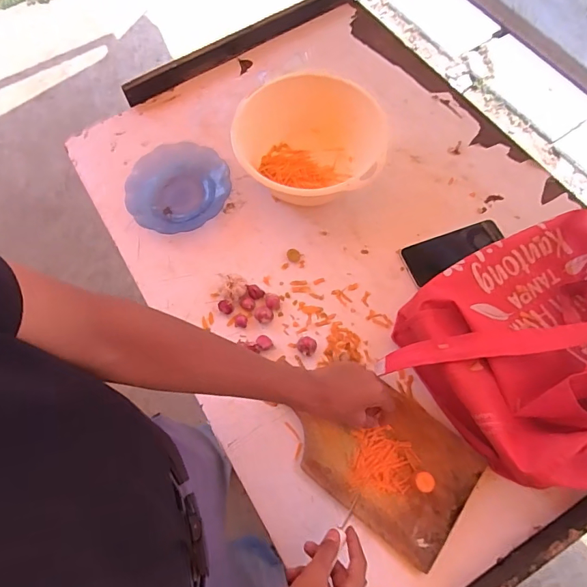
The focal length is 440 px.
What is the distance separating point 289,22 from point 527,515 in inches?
38.30

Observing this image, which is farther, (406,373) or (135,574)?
(406,373)

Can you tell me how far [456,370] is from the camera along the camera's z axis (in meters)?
0.53

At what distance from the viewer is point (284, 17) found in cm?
90.0

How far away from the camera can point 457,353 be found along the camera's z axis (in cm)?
53.2

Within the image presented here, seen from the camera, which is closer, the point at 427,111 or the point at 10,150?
the point at 427,111

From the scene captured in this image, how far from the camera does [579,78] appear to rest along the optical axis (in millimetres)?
888

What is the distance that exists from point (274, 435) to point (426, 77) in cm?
74.9

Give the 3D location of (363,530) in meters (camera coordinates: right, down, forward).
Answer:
(0.087, 0.299, 0.573)

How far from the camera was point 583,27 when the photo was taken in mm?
801

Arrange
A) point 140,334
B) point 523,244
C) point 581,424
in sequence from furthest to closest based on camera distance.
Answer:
point 523,244, point 581,424, point 140,334

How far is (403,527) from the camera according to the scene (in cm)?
56.8

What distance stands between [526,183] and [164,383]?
70.1 cm

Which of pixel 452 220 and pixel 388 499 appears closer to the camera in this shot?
pixel 388 499

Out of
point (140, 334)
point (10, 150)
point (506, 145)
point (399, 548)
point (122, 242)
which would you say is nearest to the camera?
point (140, 334)

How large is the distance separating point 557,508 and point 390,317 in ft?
1.03

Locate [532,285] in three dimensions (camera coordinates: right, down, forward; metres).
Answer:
(0.316, -0.012, 0.607)

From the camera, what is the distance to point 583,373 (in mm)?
461

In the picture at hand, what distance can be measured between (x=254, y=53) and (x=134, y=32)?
1632 mm

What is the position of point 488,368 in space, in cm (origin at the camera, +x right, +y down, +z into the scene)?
(22.3, 8.6, 52.7)

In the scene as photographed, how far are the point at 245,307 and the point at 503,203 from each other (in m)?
0.47

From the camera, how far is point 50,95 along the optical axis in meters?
1.93

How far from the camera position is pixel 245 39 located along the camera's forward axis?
0.89 m
